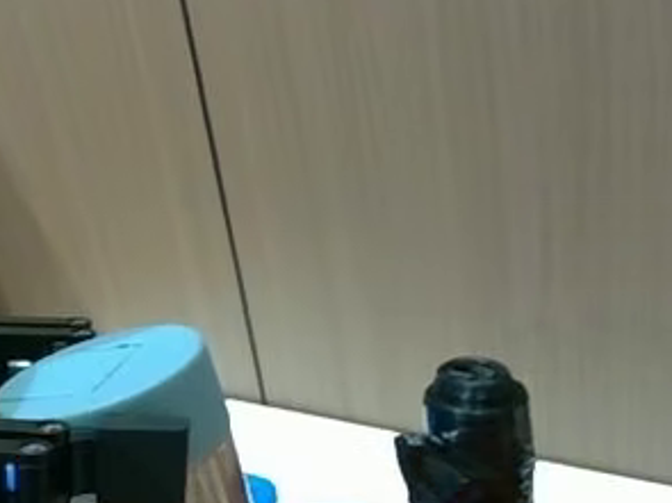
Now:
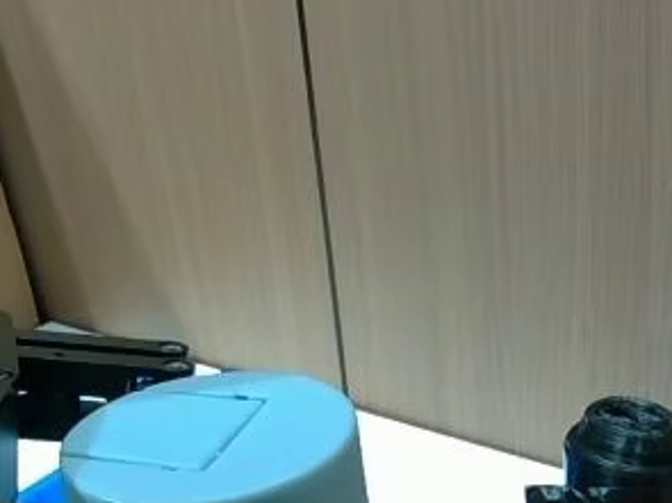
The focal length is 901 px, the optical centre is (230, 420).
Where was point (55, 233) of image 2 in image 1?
out of view
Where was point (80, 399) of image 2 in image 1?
[8, 364]
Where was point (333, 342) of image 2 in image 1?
[247, 347]
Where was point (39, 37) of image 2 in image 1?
out of view
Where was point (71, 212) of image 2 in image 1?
out of view
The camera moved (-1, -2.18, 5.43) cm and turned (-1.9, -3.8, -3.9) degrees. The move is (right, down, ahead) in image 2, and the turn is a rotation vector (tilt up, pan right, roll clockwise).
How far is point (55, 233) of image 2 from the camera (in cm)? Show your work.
Match in image 1: out of view, so can't triangulate
Depth by eye ≈ 84.7 cm
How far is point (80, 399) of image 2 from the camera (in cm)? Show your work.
Match in image 1: (8, 364)
Lens distortion: small
With the camera's turn undone = (8, 364) rotated by (1.9, 3.8, 3.9) degrees = (75, 322)
Disparity in y = 322 − 399 = -77 px
Pixels from centre = 322 − 420 = -98 px
Depth = (focal length × move down − pixels from centre × move ahead) / disparity = (901 × (-2.18) − (-98) × 5.43) / (-77) = (-1964.18 − (-532.14)) / (-77) = -1432.04 / (-77) = 18.6 cm
